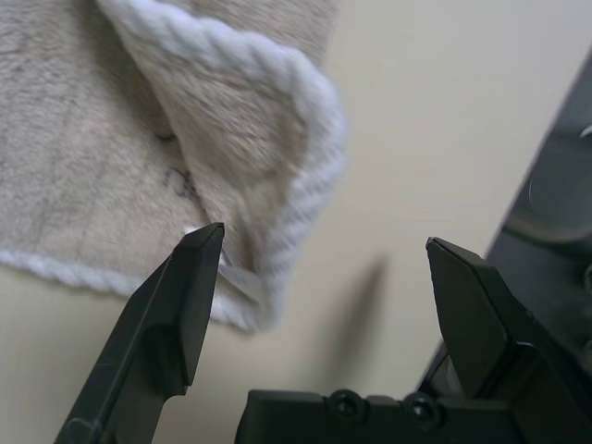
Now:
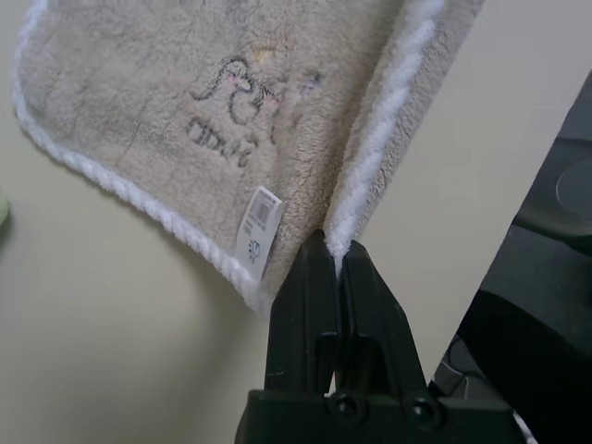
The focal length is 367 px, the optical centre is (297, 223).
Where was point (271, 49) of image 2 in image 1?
moved
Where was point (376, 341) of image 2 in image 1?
on the gripper
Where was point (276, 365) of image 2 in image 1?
on the gripper
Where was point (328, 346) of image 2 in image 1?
on the gripper
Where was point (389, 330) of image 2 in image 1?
on the gripper
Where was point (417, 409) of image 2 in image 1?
on the gripper
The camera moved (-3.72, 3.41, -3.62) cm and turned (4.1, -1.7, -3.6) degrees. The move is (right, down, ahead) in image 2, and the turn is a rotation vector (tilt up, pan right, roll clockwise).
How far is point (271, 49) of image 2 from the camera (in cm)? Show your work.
Same point in image 1: it moved, so can't triangulate
Depth by eye: about 17.8 cm
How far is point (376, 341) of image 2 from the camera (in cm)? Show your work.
Same point in image 1: it moves with the camera, so can't triangulate
Depth by eye: about 8.1 cm
